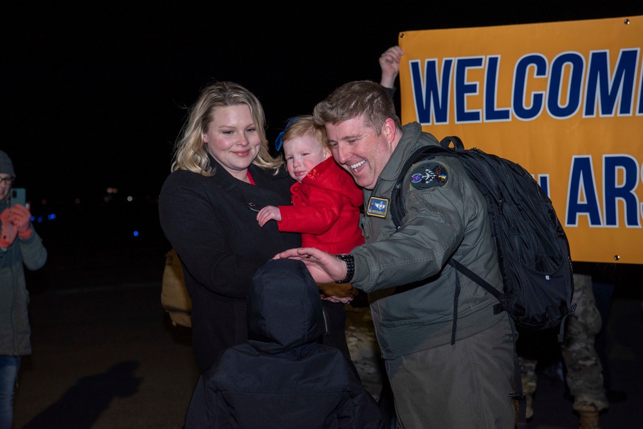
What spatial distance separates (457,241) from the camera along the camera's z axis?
2377mm

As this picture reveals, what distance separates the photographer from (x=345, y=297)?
3.17m

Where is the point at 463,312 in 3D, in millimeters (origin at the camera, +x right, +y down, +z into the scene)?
(593, 408, 2619)

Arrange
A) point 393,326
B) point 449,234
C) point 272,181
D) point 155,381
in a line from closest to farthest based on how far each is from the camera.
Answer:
point 449,234 < point 393,326 < point 272,181 < point 155,381

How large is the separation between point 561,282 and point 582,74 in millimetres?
1932

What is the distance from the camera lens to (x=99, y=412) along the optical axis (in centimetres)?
590

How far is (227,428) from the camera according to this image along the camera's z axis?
2.36 m

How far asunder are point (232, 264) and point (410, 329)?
830 millimetres

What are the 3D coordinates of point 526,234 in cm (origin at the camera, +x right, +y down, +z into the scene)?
(87, 8, 267)

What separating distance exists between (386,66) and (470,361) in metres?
2.28

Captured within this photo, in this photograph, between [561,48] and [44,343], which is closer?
[561,48]

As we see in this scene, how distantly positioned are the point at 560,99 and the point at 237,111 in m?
2.23

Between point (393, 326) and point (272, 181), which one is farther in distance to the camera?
point (272, 181)

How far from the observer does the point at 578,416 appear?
18.1 feet

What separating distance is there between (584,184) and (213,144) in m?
2.42

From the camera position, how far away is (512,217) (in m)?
2.67

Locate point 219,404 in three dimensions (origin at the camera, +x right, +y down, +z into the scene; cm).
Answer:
(-38, 70, 233)

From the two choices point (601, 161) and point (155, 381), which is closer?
point (601, 161)

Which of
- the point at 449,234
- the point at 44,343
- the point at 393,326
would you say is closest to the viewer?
the point at 449,234

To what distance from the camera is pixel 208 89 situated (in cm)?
315

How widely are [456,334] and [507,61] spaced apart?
231cm

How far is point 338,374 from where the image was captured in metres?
2.38

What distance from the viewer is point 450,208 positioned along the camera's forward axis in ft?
7.86
